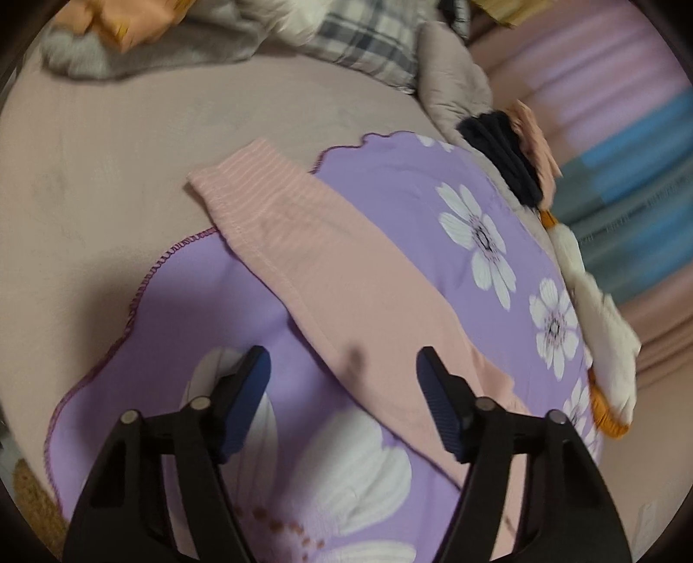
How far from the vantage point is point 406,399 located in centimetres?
16.2

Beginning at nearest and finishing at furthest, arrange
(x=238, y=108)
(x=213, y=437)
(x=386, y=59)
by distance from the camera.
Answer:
(x=213, y=437) → (x=238, y=108) → (x=386, y=59)

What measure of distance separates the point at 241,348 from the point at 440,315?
16.5 cm

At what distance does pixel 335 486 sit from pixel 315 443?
0.028m

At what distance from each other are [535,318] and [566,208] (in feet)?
3.018

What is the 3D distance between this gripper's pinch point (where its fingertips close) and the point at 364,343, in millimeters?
32

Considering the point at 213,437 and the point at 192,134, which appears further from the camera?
the point at 192,134

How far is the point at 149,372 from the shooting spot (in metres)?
0.085

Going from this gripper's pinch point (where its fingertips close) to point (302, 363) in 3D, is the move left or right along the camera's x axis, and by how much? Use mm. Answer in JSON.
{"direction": "left", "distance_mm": 23}

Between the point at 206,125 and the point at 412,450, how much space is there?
0.272 m

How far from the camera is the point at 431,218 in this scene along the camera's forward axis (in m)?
0.293

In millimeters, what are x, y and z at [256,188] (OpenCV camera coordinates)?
(-58, -61, 156)

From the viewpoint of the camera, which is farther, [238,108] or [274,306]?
[238,108]

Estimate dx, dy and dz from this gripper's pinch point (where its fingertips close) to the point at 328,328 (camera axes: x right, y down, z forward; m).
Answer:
(-0.010, -0.009, 0.019)

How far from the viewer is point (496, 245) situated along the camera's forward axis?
0.440 meters

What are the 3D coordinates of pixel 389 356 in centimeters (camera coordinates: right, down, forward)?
(2.7, 4.8, 16.8)

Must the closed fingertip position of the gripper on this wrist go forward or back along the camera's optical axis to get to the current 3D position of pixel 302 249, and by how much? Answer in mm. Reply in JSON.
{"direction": "forward", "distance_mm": 27}

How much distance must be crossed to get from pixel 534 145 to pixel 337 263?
594mm

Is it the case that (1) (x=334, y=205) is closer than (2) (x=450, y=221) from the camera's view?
Yes

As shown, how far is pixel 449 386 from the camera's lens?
83mm

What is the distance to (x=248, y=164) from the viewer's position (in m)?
0.160

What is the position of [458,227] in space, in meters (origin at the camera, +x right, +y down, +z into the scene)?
(0.154, -0.077, 0.340)

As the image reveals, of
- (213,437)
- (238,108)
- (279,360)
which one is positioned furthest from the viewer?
(238,108)

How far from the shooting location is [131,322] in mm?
87

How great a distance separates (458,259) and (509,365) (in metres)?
0.165

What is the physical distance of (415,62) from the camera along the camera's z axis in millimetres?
459

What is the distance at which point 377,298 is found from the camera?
181 mm
